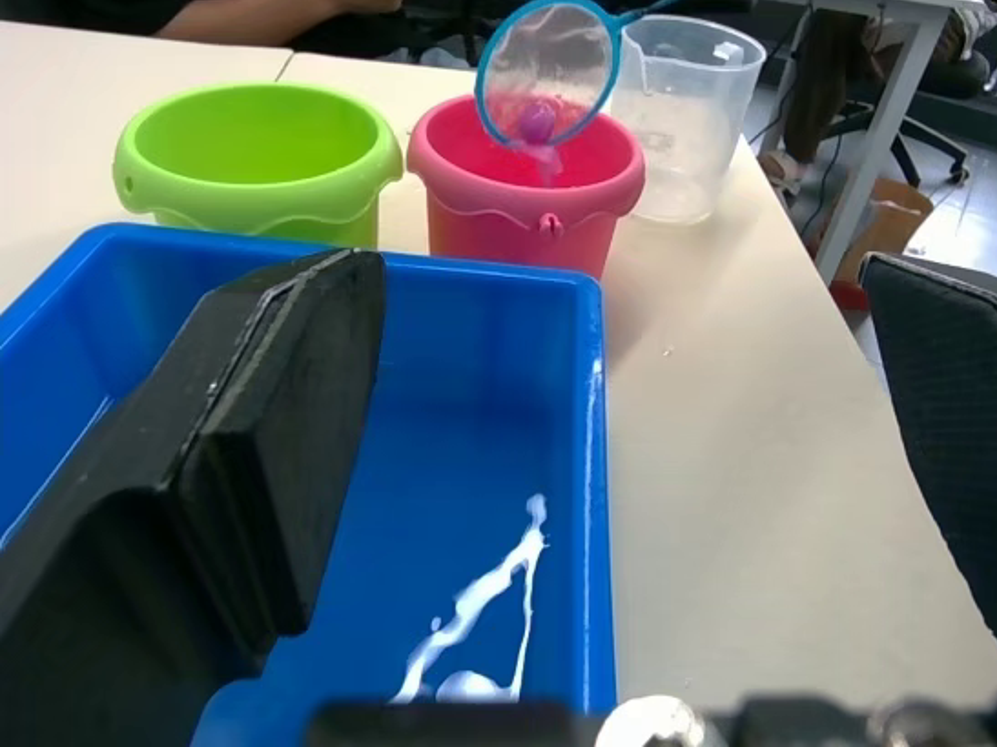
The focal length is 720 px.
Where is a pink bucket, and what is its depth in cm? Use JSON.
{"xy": [493, 208], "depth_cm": 29.9}
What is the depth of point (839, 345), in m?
0.405
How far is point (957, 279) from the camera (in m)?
0.077
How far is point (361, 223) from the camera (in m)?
0.319
